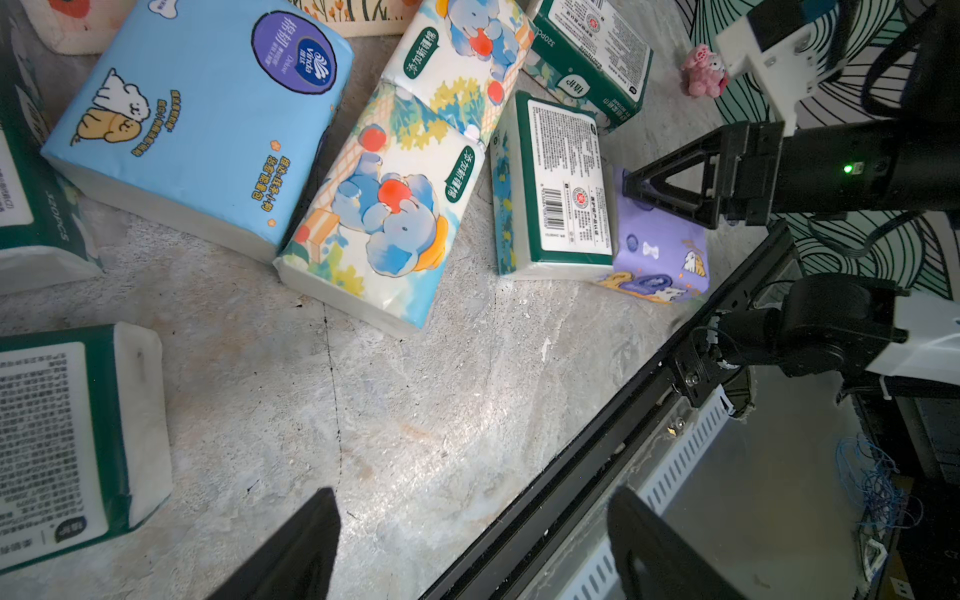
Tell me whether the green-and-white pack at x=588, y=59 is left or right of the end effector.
Right.
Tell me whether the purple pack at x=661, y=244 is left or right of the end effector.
Right.
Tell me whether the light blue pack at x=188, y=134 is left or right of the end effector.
Left.
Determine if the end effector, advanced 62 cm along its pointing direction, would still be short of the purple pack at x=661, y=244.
No.
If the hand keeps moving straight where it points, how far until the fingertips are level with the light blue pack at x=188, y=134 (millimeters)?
132 mm.
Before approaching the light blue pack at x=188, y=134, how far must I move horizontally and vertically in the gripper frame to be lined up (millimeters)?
Left by 149 mm, up by 84 mm.
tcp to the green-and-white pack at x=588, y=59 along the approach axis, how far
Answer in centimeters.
33.0 cm.
